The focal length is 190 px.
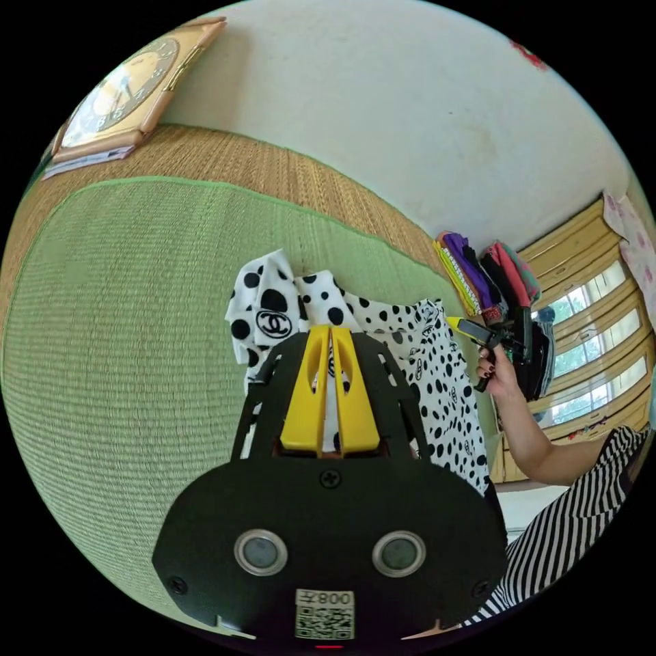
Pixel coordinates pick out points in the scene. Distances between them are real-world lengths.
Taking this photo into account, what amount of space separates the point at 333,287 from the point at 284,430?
194 millimetres

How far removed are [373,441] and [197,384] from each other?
0.511 ft

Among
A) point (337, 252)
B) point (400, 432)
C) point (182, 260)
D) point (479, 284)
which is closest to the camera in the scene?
point (400, 432)

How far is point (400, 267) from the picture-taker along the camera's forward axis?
16.53 inches

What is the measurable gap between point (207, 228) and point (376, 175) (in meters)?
0.552

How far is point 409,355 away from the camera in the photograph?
0.315m

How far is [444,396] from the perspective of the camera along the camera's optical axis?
340 millimetres

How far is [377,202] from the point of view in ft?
1.681

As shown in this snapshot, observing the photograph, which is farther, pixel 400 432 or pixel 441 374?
pixel 441 374

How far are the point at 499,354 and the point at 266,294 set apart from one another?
0.423 metres

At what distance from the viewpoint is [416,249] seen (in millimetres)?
552

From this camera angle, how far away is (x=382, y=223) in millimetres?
466

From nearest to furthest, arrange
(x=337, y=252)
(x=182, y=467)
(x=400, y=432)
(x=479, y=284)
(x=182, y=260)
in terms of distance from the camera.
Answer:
(x=400, y=432), (x=182, y=467), (x=182, y=260), (x=337, y=252), (x=479, y=284)

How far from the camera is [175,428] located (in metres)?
0.121

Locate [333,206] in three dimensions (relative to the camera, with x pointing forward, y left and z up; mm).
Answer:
(361, -6, 272)

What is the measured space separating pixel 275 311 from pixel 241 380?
73mm

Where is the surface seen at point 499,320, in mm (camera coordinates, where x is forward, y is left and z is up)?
(784, -892, 74)

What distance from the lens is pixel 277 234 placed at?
0.804 feet

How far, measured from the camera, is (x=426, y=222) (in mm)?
681

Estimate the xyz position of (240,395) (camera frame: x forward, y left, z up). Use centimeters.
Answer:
(16.3, 8.5, -5.7)

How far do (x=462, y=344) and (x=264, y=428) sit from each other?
0.624m

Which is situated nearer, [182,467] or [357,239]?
[182,467]

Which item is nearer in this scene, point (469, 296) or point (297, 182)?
point (297, 182)
